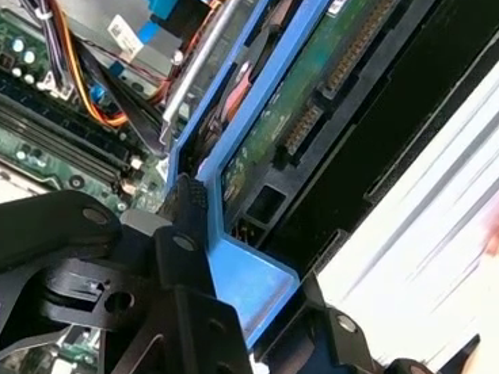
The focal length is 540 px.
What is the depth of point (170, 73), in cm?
31.5
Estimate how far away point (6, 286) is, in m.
0.091
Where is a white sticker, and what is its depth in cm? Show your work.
Position in the image: (122, 34)
Edges: (111, 22), (135, 54)
Apparent size = sqrt((135 - 111)**2 + (54 - 22)**2) = 40 px
Real size ~ 2.4 cm
Depth = focal length * real size / apparent size = 540 * 2.4 / 40 = 32.4 cm
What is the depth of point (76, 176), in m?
0.407
